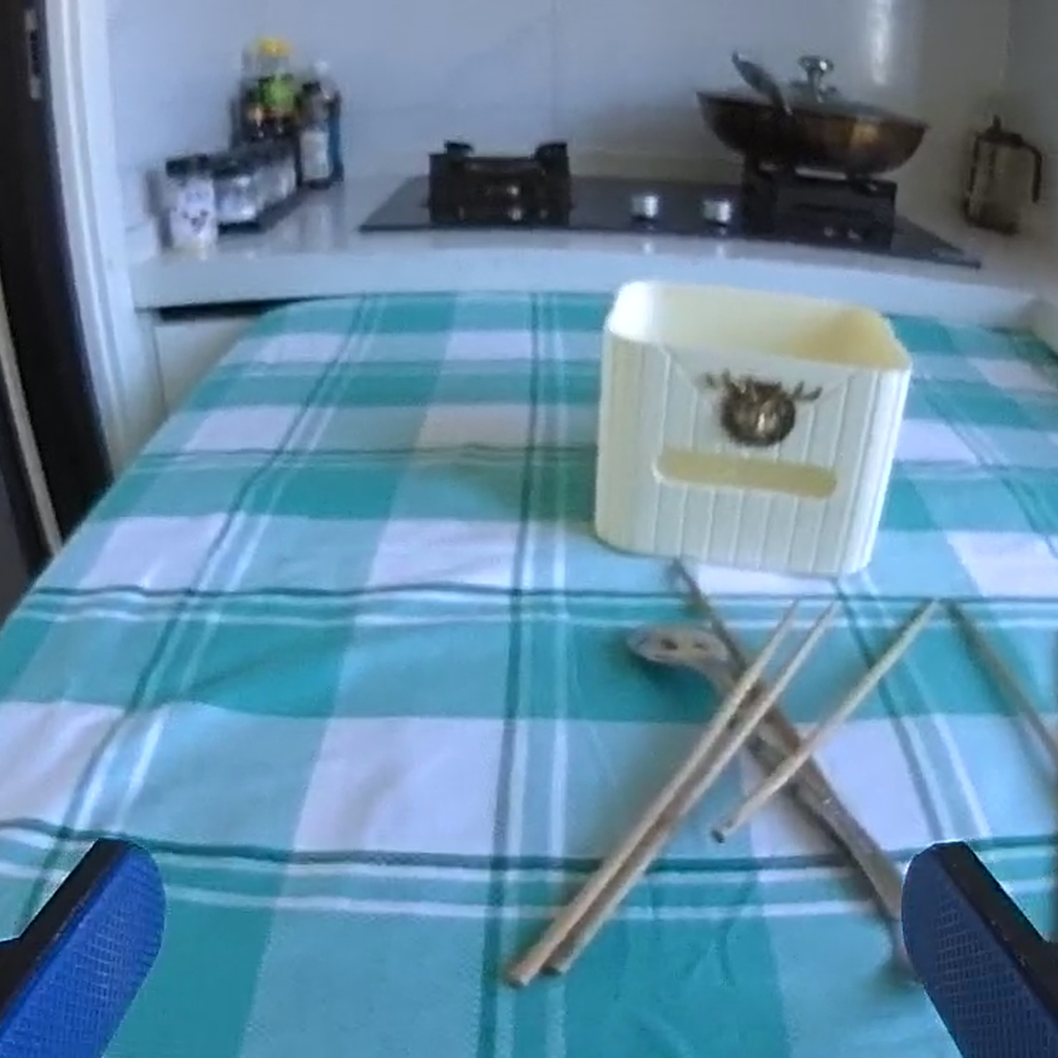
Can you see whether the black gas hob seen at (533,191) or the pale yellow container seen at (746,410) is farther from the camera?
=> the black gas hob
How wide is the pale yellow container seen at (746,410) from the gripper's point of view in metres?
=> about 0.157 m
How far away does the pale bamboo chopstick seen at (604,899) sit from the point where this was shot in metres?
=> about 0.297 m
